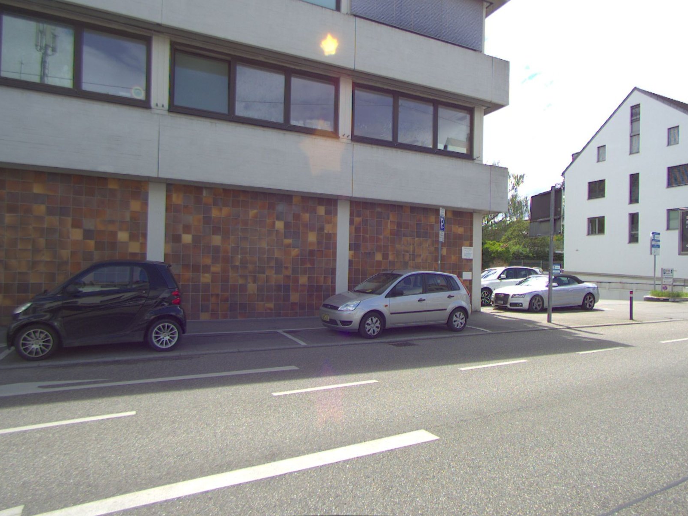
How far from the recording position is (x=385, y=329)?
9.70 meters

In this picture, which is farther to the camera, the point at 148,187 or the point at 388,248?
the point at 388,248

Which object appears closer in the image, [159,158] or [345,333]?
[345,333]

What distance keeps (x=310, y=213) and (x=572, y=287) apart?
35.5 ft

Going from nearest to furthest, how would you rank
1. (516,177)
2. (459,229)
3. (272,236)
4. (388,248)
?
(272,236) < (388,248) < (459,229) < (516,177)

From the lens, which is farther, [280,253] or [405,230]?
[405,230]

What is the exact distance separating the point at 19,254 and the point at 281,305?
6.32 m

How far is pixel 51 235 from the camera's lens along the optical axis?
9927 mm

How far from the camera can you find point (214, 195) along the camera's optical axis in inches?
452

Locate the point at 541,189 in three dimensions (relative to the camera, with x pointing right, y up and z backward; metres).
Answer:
(6.20, 2.05, -13.32)

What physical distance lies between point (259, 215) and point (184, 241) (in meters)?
2.13

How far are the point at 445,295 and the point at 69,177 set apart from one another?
30.9ft

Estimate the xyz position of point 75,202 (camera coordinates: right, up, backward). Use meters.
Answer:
(-6.43, 1.27, -10.12)

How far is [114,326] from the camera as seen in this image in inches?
280

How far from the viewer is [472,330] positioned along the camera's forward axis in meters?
10.1

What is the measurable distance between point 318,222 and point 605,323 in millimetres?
8629

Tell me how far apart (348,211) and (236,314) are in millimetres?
4443

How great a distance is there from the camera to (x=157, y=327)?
7.45m

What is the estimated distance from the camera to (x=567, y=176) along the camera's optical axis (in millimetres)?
41517

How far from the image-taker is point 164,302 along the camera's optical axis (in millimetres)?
7440

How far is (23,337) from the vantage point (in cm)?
657

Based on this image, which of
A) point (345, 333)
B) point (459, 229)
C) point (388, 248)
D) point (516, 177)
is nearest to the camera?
point (345, 333)

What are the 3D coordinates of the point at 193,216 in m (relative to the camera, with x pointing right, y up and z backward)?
(-4.00, 1.06, -11.25)
